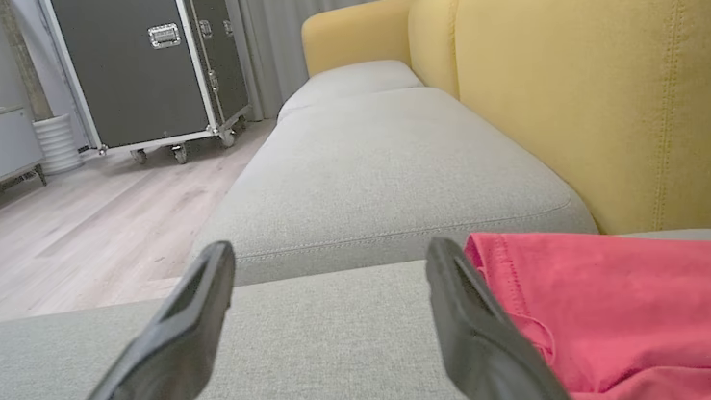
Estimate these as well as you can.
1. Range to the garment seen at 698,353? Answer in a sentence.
The garment seen at 698,353 has a depth from the camera of 19 centimeters.
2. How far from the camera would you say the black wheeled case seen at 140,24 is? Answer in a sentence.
The black wheeled case seen at 140,24 sits 241 centimeters from the camera.
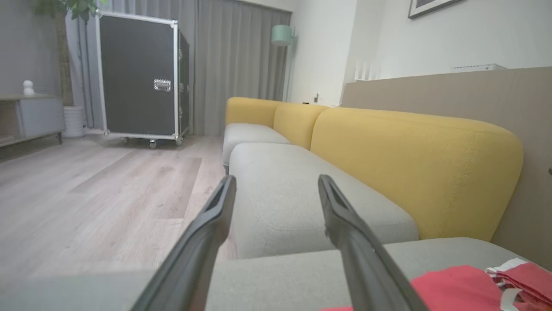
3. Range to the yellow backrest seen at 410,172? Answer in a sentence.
The yellow backrest seen at 410,172 has a depth from the camera of 79 centimeters.
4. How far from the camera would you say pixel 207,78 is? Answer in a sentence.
Pixel 207,78 sits 319 centimeters from the camera.
